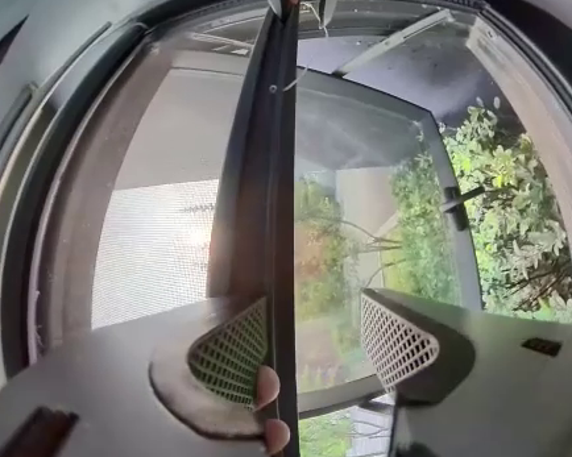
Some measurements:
measured depth of the insect screen @ (262,185) (mm): 122
further back: the surface at (485,274) or the surface at (216,52): surface at (485,274)
z offset the surface at (415,161) from the surface at (287,214) (mm): 336
